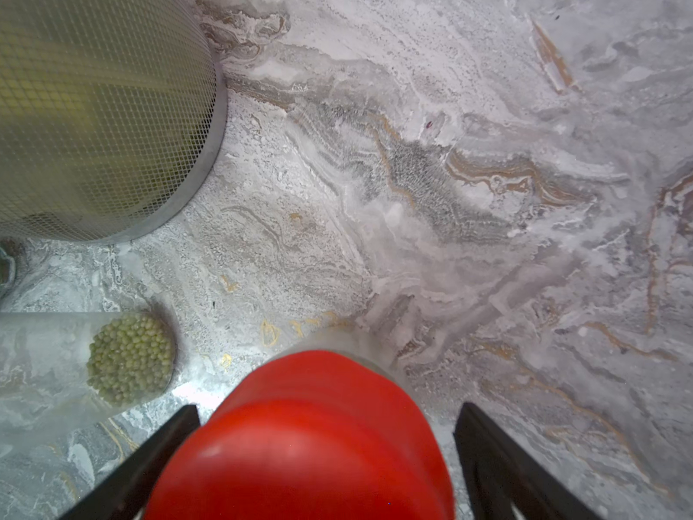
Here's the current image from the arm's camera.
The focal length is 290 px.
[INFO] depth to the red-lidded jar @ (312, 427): 55 mm
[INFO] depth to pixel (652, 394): 173 mm
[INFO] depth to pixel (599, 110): 194 mm
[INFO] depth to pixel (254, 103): 211 mm
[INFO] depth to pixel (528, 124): 196 mm
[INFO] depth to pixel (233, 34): 220 mm
